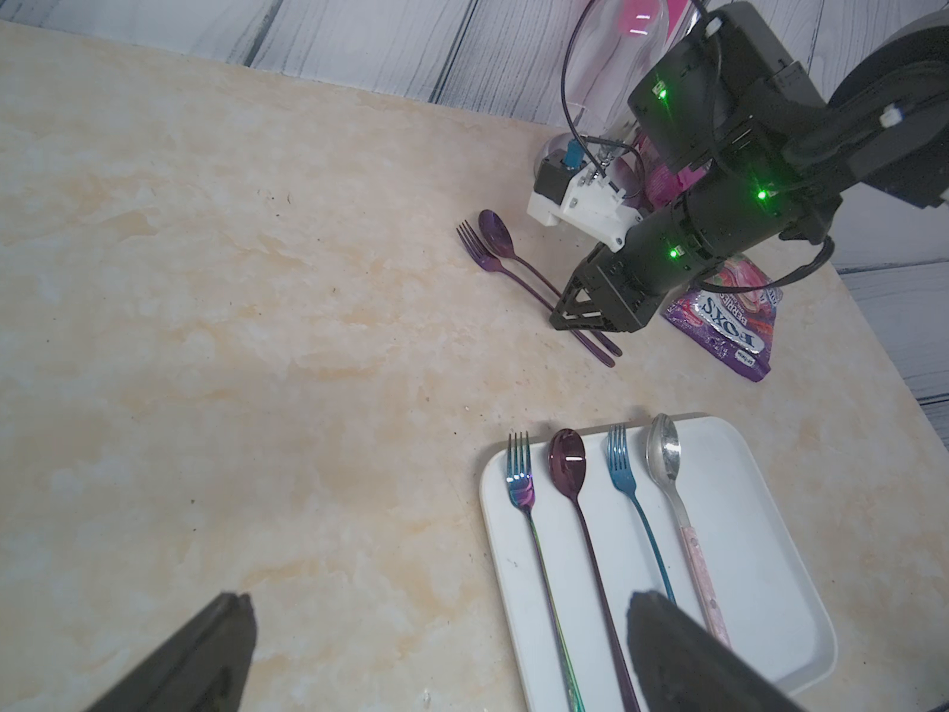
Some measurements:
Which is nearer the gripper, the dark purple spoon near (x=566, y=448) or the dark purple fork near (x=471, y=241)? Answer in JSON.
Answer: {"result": "dark purple spoon"}
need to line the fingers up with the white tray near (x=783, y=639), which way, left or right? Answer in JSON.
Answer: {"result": "right"}
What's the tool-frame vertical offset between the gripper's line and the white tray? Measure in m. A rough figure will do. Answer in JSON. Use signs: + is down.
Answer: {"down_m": 0.25}
